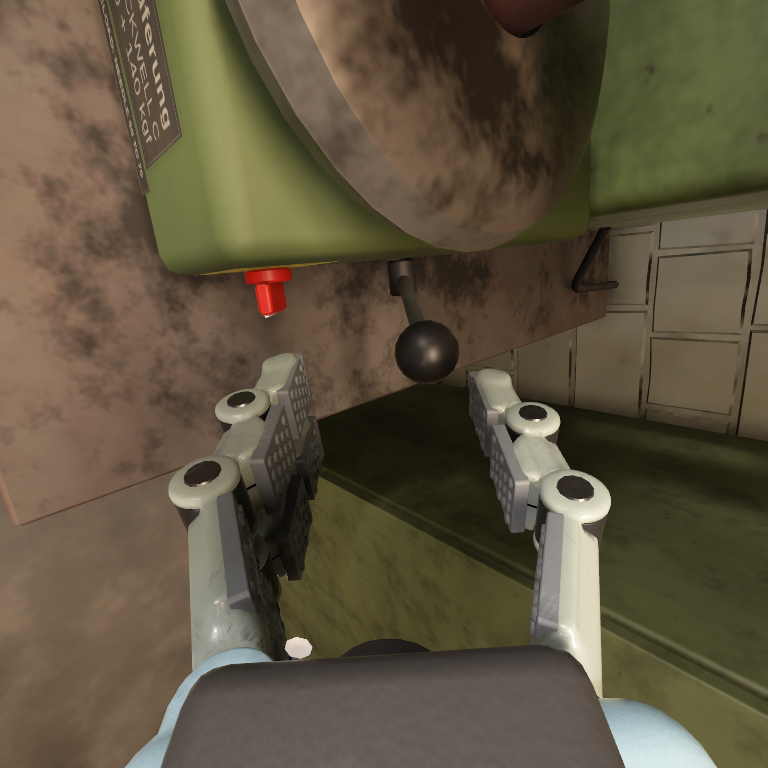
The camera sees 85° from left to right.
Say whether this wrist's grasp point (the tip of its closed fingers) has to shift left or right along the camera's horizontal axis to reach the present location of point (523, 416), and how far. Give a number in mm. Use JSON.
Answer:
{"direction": "right", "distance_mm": 37}

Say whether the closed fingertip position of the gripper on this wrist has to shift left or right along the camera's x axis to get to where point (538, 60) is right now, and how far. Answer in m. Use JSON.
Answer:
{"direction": "right", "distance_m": 0.058}

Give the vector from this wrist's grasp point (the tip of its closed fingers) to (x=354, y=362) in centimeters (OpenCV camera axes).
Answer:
(-2.9, -2.8, 22.1)

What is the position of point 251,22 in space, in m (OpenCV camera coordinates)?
(-0.034, -0.094, 0.108)

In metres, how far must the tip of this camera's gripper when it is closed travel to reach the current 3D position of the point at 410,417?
0.70

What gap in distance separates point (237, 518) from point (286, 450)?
0.03 m

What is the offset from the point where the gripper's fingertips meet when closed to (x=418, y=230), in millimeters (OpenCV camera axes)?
(10, -67, 10)

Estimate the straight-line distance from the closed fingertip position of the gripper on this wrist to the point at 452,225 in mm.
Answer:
73

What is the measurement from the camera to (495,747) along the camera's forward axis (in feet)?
0.09

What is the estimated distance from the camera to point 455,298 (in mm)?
447

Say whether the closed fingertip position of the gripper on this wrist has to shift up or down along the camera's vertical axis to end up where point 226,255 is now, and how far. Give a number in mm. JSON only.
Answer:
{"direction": "up", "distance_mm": 66}

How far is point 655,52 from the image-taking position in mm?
257

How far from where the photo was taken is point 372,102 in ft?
0.39

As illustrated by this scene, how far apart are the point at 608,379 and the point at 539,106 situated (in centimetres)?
70.6

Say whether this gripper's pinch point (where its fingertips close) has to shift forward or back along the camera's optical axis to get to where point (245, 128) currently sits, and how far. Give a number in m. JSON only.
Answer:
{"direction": "forward", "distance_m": 0.024}

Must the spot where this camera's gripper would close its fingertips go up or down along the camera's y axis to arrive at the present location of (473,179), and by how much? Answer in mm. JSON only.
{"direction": "up", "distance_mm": 82}

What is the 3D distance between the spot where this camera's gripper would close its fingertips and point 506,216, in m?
0.09

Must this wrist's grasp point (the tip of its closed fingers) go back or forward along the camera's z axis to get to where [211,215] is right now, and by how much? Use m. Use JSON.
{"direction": "forward", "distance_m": 0.032}

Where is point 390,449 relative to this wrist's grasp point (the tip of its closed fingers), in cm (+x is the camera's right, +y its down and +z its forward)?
(0.8, 10.1, 55.5)

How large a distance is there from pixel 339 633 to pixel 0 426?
0.67 metres
